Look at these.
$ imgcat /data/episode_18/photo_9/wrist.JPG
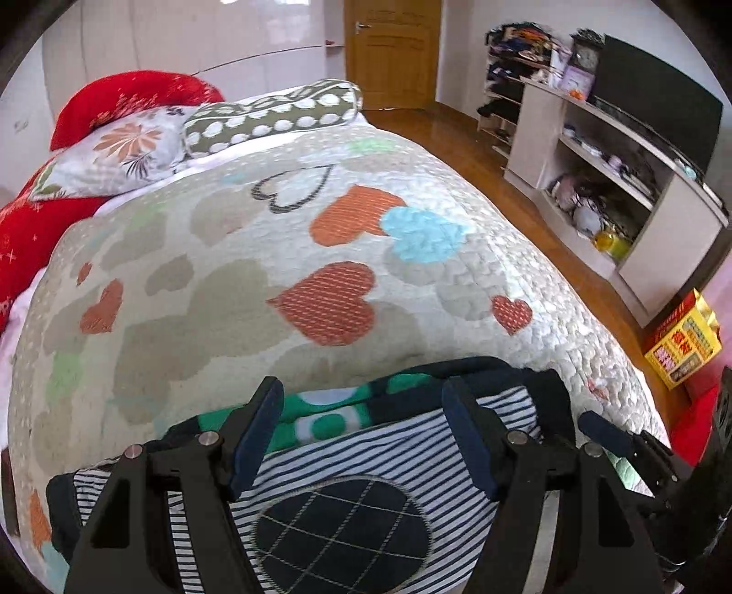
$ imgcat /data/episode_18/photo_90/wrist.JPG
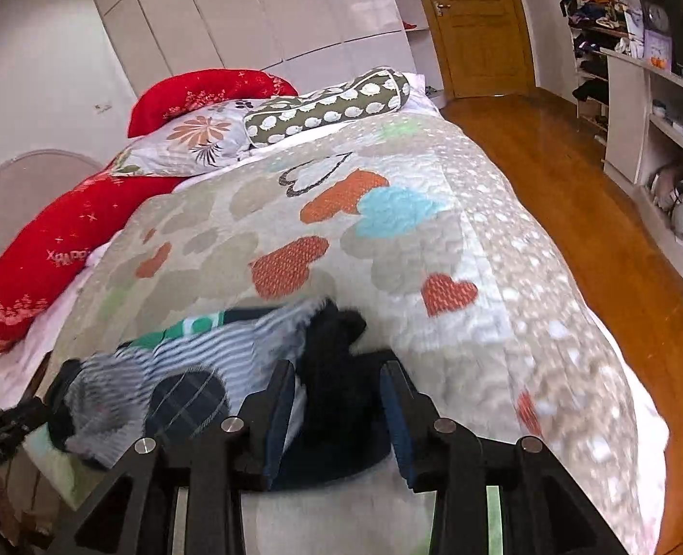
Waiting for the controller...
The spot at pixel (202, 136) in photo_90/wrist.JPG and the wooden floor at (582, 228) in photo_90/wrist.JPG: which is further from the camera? My answer is the wooden floor at (582, 228) in photo_90/wrist.JPG.
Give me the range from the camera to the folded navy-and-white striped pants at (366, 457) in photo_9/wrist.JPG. 0.156 m or so.
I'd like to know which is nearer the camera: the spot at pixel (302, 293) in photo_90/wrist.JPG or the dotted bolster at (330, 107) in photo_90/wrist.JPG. The nearer one is the spot at pixel (302, 293) in photo_90/wrist.JPG.
